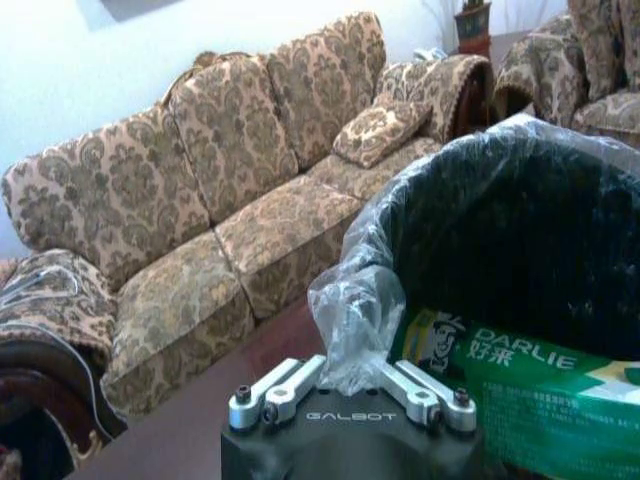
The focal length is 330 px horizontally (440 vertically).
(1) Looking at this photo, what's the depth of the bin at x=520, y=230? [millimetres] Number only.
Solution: 244
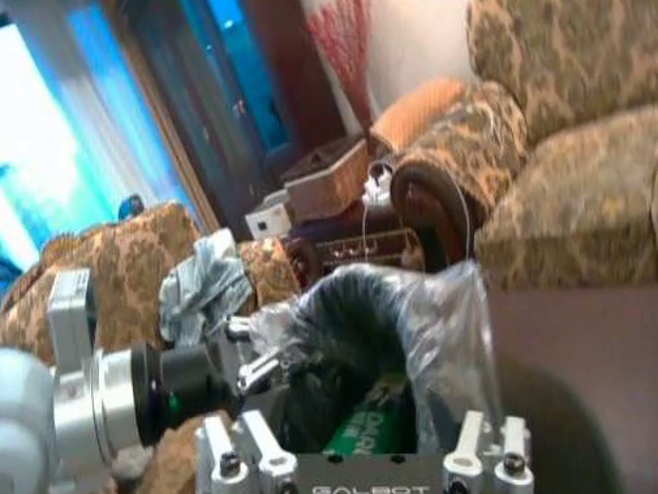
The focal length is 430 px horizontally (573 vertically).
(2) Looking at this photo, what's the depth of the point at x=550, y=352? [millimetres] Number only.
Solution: 823
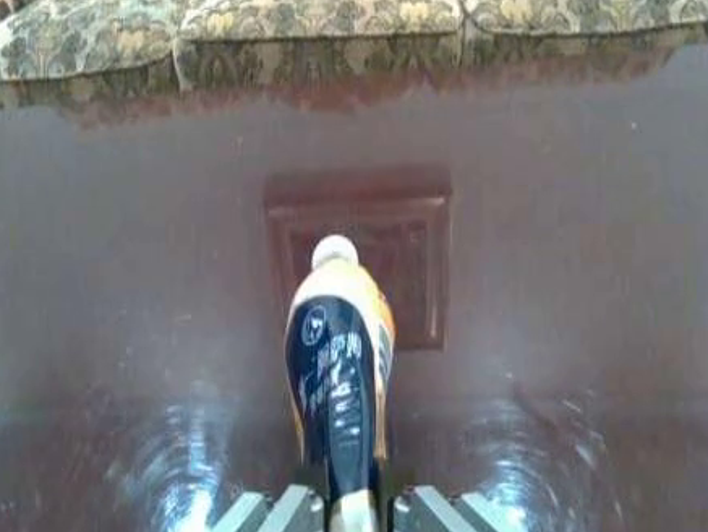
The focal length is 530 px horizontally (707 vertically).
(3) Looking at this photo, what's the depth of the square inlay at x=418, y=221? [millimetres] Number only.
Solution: 471
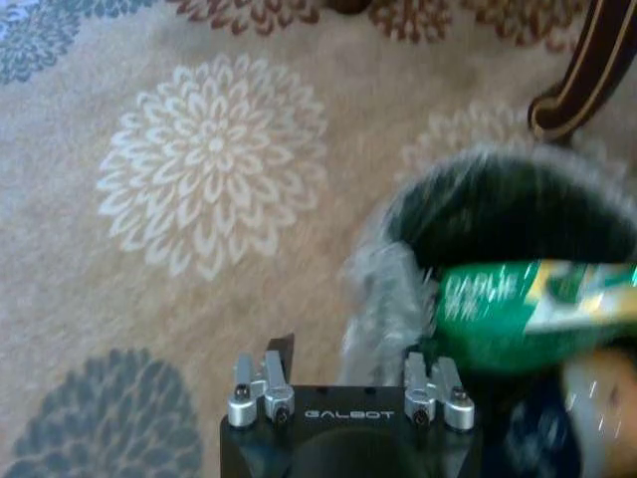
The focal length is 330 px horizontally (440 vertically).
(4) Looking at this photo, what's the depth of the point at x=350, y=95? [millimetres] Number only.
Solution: 720
